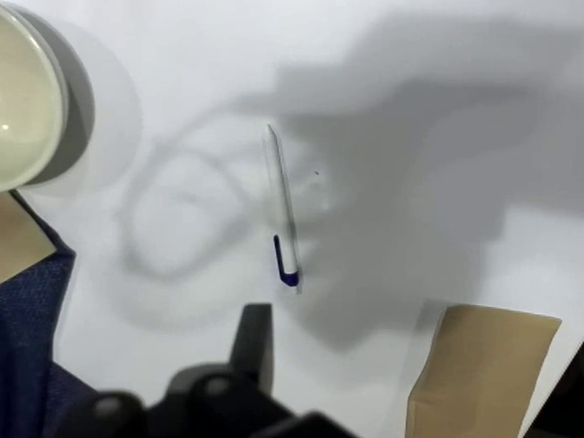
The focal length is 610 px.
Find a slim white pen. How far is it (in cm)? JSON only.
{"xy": [284, 240], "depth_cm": 49.5}
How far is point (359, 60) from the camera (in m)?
0.438
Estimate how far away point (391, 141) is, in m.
0.464
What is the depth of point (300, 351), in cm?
54.6
